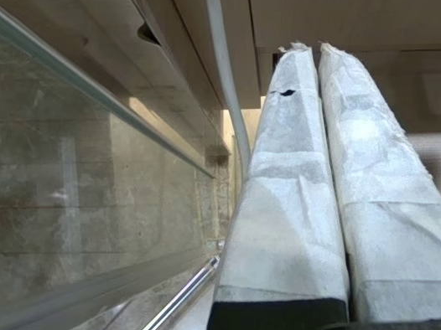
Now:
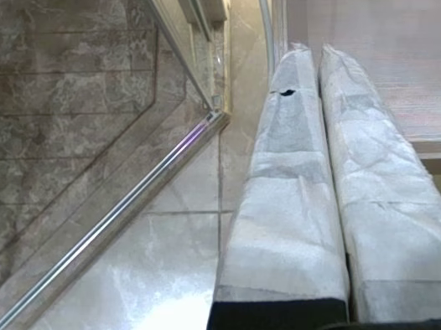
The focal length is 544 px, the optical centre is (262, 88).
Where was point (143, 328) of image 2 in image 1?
out of view
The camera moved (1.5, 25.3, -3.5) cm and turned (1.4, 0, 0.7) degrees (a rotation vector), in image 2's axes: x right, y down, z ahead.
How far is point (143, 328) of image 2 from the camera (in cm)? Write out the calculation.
Match in image 1: out of view, so can't triangulate
Estimated depth ≈ 85.4 cm
